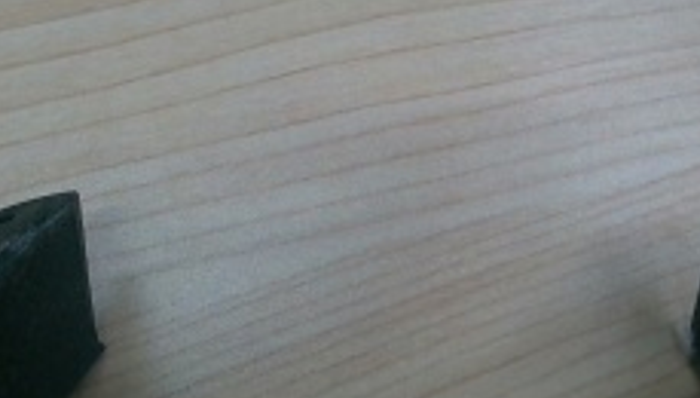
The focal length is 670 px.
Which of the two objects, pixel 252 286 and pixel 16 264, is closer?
pixel 16 264

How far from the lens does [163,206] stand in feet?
0.347

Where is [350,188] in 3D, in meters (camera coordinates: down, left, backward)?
(-0.002, 0.000, -0.108)

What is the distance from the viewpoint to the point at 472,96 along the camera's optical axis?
117mm

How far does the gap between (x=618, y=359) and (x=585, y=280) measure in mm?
13

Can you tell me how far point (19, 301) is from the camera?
0.070m

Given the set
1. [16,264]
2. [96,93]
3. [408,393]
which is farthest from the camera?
[96,93]

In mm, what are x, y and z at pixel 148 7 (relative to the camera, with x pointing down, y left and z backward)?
(-36, 38, -123)

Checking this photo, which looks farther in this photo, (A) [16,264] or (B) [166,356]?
(B) [166,356]

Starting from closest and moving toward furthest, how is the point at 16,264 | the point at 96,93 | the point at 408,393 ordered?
1. the point at 16,264
2. the point at 408,393
3. the point at 96,93

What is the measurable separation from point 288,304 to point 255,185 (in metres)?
0.021

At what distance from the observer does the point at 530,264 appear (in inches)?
4.09

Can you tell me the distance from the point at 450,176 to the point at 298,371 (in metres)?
0.040

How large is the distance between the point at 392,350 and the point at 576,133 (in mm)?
50

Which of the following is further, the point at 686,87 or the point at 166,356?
the point at 686,87

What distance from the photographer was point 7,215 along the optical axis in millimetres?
80

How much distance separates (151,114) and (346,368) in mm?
54

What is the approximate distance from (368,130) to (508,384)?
0.153 ft

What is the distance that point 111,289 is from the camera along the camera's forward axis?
0.327 feet

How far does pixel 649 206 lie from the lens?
0.109 meters

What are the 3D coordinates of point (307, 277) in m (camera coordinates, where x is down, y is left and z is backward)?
(0.012, 0.007, -0.102)

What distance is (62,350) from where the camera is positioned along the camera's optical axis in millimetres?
79

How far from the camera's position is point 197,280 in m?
0.101
